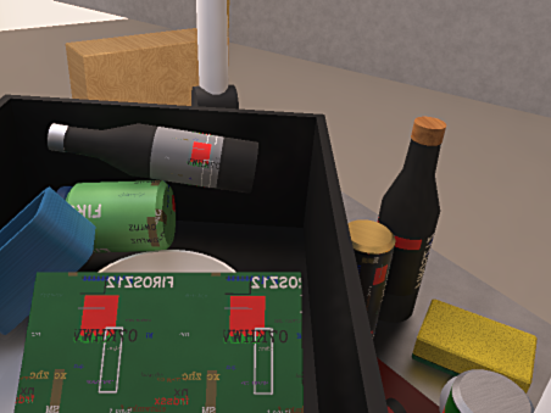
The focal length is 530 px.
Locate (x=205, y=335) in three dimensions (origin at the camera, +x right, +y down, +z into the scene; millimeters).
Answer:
(-45, 82, 343)

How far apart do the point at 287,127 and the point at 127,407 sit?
0.417 metres

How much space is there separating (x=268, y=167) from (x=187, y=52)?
52.15 inches

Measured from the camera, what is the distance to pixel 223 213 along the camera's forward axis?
2.413 feet

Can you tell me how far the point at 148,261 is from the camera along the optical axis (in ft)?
1.940

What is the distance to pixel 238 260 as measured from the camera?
26.67 inches

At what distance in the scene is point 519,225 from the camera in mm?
2318

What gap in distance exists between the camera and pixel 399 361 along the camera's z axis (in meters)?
0.562

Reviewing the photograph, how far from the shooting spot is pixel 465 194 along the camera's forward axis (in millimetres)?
2517

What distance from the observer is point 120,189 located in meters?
0.583

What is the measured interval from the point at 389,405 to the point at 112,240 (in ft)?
1.067

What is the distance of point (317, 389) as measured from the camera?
1.687ft

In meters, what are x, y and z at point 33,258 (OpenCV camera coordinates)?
(-0.212, 0.046, 0.464)

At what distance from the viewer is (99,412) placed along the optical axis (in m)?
0.329

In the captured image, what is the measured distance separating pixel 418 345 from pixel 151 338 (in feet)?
1.024

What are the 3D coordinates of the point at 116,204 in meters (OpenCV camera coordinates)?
(-0.172, -0.003, 0.571)
